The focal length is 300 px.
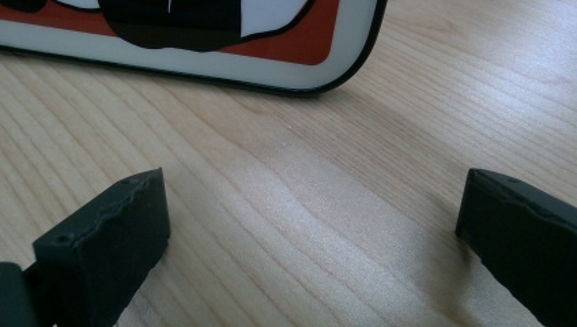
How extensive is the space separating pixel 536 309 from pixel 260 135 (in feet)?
0.294

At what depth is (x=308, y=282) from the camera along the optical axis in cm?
8.9

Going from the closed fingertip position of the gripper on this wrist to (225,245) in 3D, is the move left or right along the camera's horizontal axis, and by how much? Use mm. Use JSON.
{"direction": "left", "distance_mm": 29}

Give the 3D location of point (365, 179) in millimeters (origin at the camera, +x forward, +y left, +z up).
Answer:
(103, -27, -6)

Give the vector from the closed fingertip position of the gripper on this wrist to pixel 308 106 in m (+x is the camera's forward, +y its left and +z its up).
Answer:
(0.005, 0.001, 0.029)

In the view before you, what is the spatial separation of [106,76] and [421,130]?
131 mm

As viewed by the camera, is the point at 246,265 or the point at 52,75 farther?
the point at 52,75

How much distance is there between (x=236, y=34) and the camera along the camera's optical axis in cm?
10.2

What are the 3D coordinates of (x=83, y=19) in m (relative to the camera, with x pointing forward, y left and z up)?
(0.108, 0.075, 0.053)

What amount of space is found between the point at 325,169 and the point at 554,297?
66 mm

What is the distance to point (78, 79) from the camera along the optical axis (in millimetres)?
125

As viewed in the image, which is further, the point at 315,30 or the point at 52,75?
the point at 52,75

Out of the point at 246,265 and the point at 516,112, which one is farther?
the point at 516,112

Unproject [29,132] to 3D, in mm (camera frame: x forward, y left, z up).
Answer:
(113, 100, 12)

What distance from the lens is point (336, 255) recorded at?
0.092m

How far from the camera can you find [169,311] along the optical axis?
0.085 metres

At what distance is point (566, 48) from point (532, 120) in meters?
0.047

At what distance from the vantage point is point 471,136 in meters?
0.111

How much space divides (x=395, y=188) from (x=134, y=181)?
81 mm

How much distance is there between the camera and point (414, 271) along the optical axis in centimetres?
9.0

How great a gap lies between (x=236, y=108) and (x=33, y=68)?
0.093 metres

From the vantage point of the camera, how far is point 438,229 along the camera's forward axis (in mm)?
95

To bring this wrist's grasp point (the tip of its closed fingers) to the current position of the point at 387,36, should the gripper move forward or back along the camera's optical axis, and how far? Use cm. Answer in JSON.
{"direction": "forward", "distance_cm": 2.2}

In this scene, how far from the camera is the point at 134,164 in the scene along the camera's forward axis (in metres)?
0.107

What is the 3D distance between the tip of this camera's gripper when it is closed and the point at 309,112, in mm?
27
